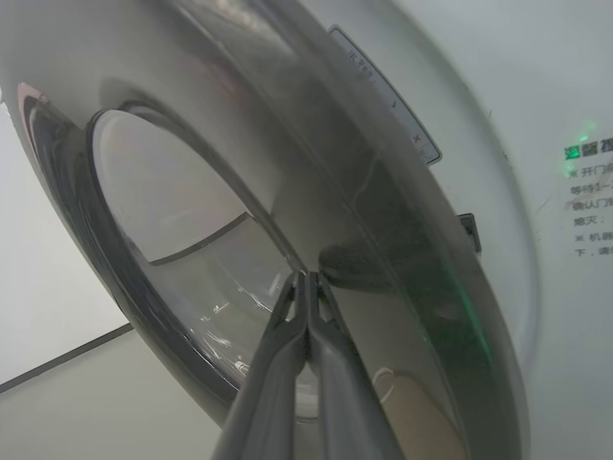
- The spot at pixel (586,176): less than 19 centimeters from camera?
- yes
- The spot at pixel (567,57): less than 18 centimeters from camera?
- yes
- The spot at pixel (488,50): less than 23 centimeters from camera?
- yes
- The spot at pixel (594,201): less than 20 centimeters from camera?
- yes
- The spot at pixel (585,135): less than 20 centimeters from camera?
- yes
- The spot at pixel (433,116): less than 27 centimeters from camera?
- yes
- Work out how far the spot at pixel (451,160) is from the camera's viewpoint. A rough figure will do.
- 13 centimeters
